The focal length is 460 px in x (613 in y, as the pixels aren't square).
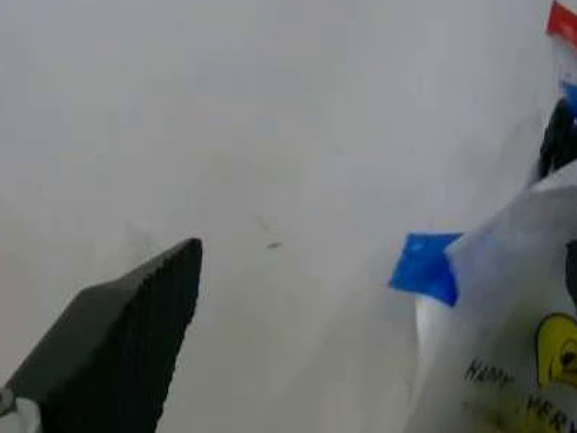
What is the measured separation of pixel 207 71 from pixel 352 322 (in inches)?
9.03

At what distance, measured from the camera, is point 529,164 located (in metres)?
0.462

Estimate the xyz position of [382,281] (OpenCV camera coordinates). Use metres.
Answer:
(0.097, 0.050, 0.465)

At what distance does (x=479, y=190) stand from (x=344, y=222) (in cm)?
14.4

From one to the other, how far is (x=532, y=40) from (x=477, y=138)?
0.093m

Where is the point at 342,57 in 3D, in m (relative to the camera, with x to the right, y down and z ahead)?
(0.053, -0.113, 0.447)

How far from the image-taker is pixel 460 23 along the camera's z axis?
0.448m

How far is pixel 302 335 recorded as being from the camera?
1.528 feet

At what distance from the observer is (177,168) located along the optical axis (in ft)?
1.472

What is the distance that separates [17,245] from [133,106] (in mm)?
142

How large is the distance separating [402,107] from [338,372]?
8.33 inches

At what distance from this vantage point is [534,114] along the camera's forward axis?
0.458 meters

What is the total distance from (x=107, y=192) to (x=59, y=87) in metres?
0.079

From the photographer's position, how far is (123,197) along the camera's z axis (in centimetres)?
44.9

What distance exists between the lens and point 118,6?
43.5 cm

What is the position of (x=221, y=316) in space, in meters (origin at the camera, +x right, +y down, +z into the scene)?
(-0.064, 0.074, 0.461)

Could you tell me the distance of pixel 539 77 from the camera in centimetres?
45.5

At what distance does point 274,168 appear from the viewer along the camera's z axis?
1.484 feet
